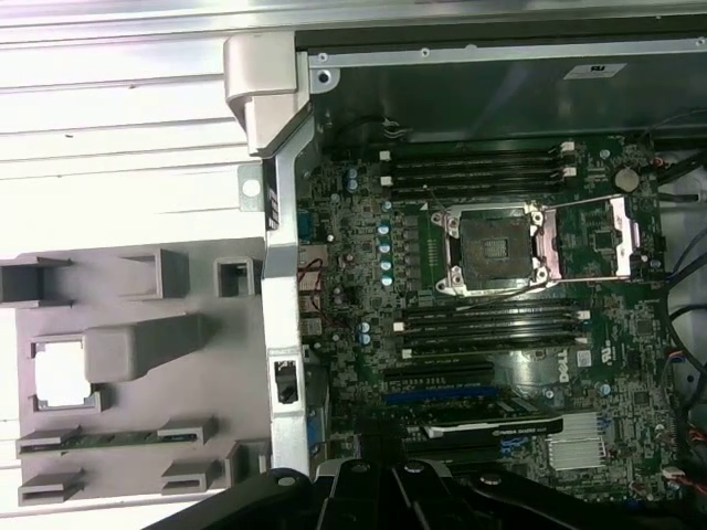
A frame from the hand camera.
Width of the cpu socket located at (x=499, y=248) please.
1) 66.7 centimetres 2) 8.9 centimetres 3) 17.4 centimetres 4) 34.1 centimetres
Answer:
2)
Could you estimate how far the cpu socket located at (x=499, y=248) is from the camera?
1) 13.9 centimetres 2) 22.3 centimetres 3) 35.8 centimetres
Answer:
3)
